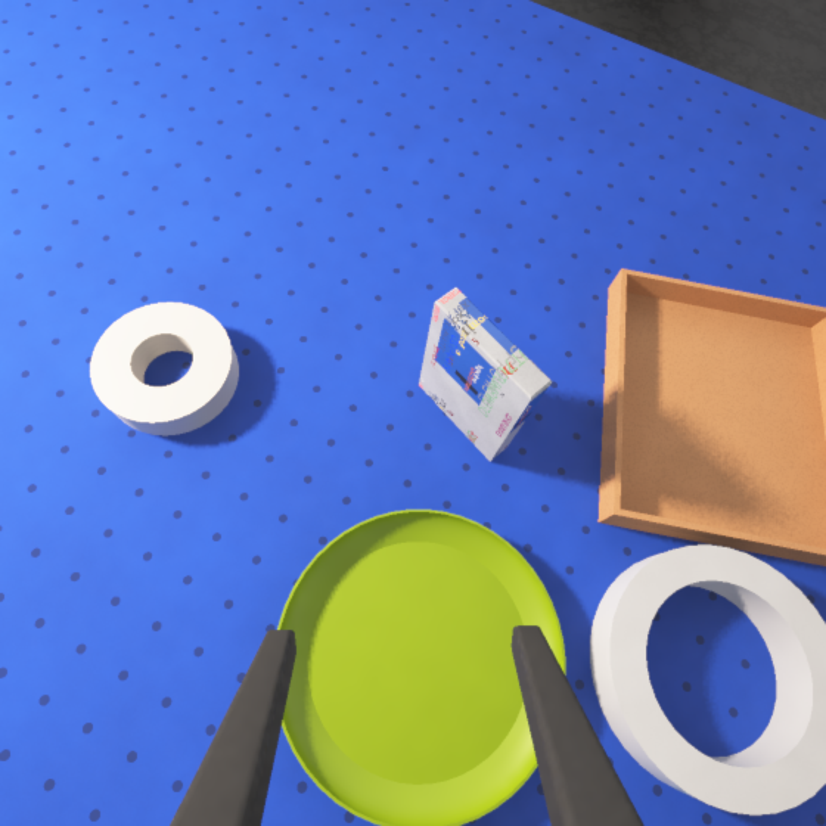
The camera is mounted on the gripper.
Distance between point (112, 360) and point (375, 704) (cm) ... 21.5cm
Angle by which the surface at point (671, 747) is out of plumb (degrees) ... 90 deg
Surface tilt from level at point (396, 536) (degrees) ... 26 deg
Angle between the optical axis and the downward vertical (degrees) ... 23 deg
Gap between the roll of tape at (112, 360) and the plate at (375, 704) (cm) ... 9.6cm
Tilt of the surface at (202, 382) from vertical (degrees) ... 90 deg
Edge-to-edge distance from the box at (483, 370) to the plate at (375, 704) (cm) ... 3.8cm
